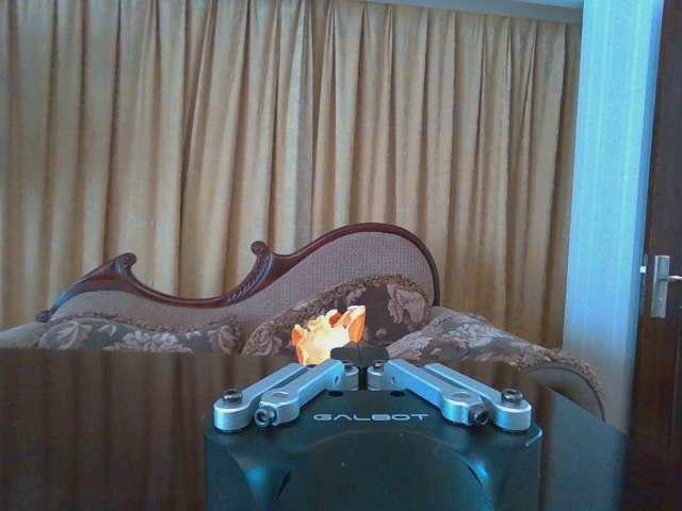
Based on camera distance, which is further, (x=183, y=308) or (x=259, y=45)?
(x=259, y=45)

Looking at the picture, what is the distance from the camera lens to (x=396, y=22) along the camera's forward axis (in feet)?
7.870

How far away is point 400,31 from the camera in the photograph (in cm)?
240.3

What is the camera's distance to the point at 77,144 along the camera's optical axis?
222.2cm

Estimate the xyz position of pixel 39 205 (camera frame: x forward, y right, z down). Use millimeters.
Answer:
(2218, -1597, -281)

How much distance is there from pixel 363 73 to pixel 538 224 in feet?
4.516

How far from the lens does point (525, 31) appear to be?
248.5 centimetres

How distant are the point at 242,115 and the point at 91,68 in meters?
0.831

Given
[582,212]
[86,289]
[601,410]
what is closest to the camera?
[601,410]

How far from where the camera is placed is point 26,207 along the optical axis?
2.212 metres

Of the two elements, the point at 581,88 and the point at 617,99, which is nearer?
the point at 617,99

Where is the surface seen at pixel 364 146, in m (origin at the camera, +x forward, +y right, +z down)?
(2.411, 0.162, -0.648)

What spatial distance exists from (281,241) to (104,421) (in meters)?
1.942

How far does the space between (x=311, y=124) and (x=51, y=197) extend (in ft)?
4.799

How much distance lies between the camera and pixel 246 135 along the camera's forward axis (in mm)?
2330

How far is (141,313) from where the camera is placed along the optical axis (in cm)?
168.1

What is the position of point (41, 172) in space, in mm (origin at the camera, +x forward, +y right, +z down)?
(2208, -1585, -457)

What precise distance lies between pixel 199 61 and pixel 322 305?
1.603 metres

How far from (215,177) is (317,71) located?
830mm

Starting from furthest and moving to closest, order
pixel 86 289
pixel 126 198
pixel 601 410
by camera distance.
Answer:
1. pixel 126 198
2. pixel 86 289
3. pixel 601 410

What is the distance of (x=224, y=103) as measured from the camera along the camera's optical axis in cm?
230.1

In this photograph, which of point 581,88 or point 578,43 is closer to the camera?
point 581,88

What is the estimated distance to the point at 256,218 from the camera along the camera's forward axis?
232.0 cm
